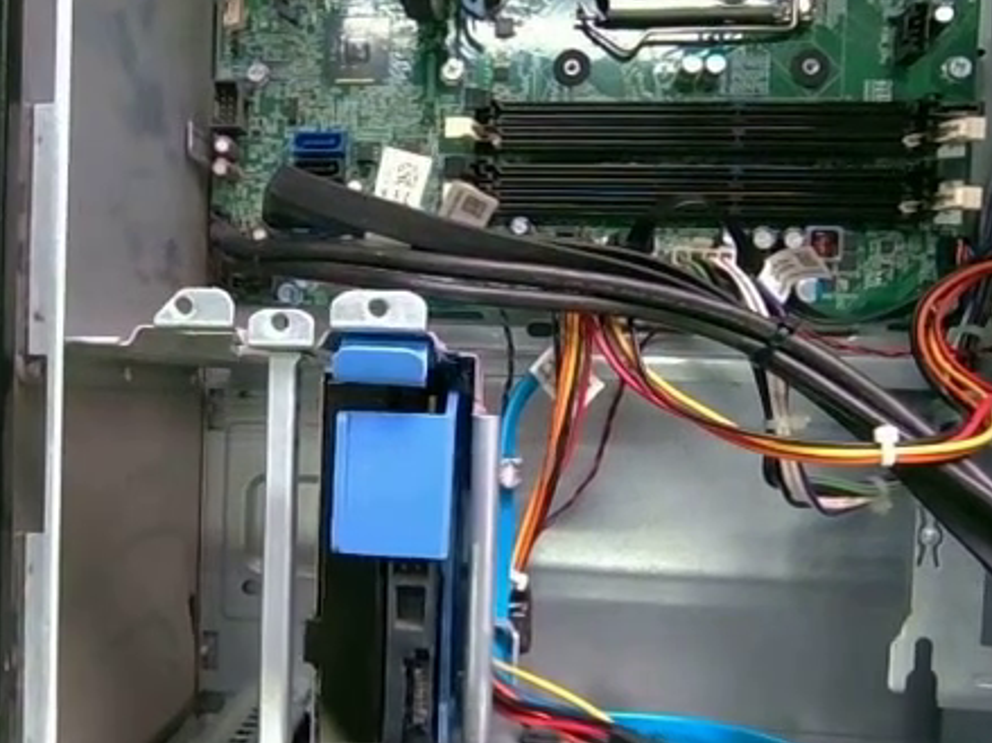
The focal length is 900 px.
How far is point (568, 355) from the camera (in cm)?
24.2
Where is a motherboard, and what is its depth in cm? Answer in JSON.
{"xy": [527, 55], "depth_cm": 29.7}
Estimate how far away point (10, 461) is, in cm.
15.8
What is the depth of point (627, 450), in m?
0.313
